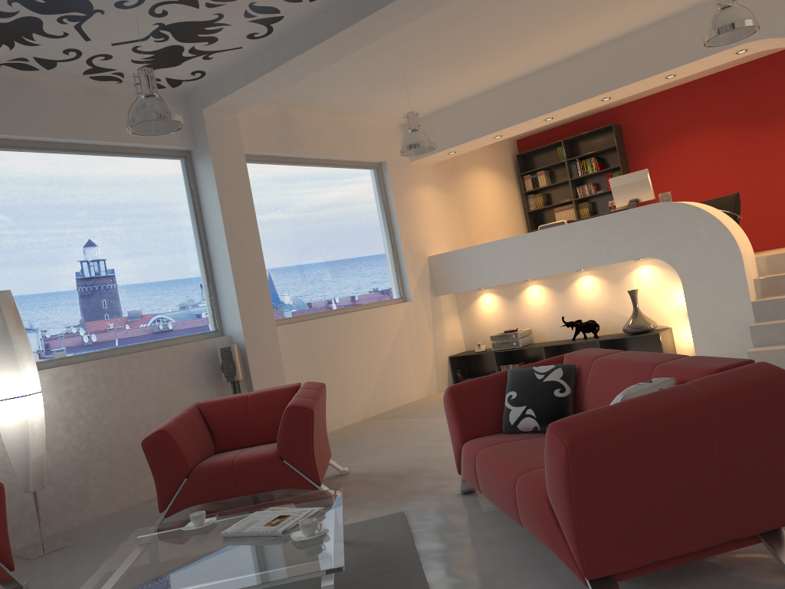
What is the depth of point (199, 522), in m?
3.342
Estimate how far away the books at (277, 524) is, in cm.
317.4
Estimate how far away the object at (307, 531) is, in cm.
290.7
